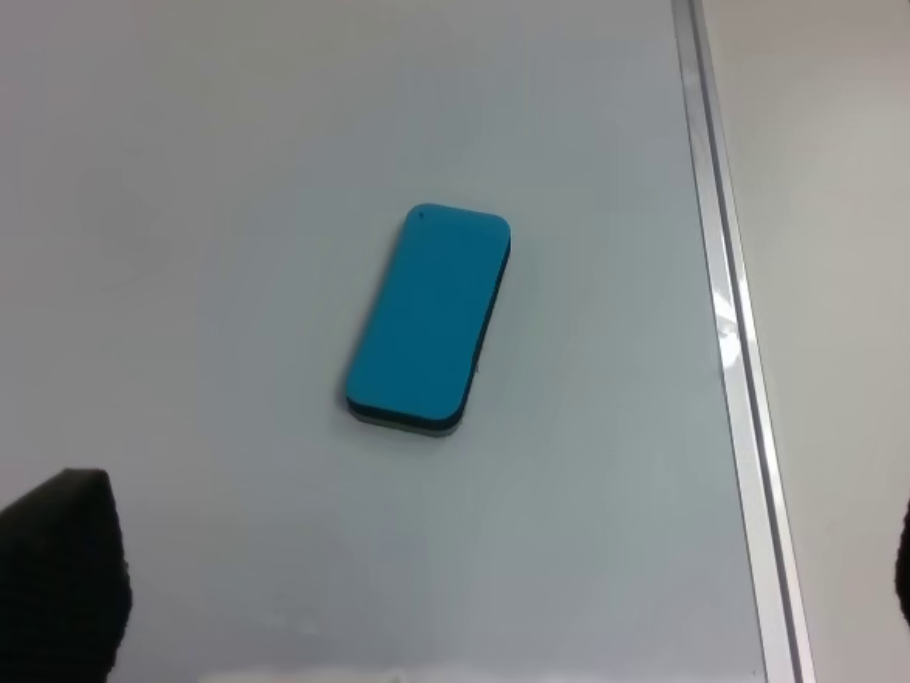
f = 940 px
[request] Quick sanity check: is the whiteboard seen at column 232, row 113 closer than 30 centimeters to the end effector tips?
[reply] No.
